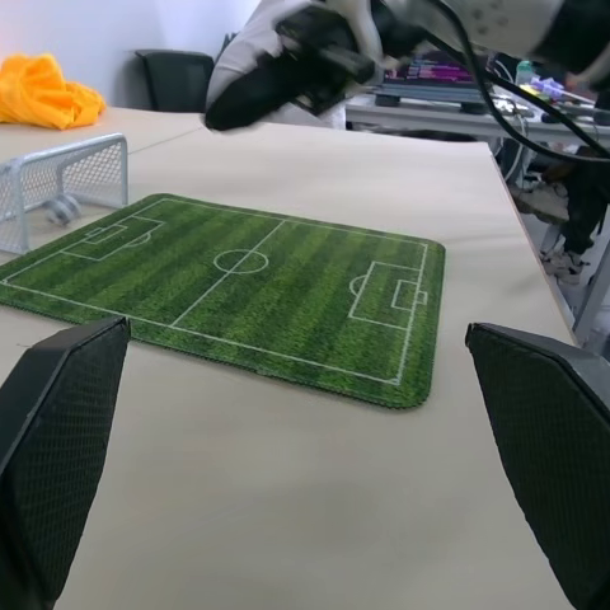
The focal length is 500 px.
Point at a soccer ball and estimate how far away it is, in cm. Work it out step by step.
Position in the image: (62, 209)
Edge pixels: (47, 218), (77, 202)
Size in pixels = sqrt((77 - 47)**2 + (218 - 202)**2) = 34 px
Physical size ~ 2.6 cm
Depth = focal length * physical size / size in pixels = 500 * 2.6 / 34 = 38.2 cm
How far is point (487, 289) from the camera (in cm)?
29.1
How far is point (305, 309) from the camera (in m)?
0.256
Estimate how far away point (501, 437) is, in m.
0.091
